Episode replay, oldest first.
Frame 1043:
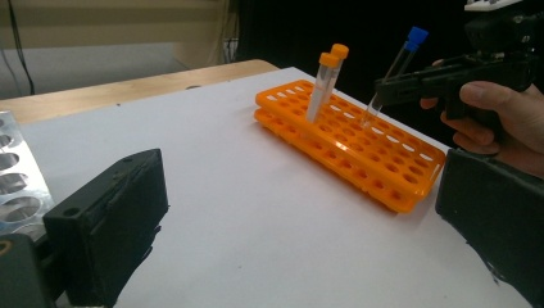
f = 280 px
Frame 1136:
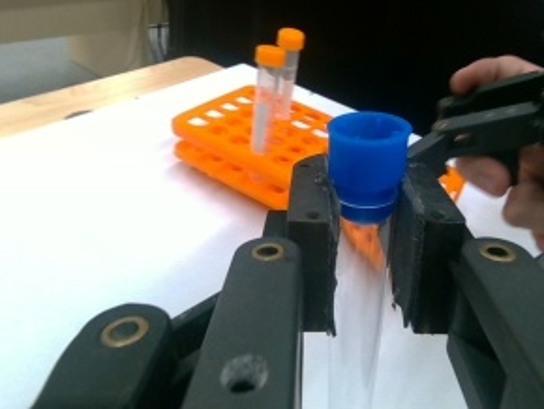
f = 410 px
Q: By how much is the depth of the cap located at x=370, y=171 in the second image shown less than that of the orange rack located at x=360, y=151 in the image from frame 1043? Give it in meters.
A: 0.241
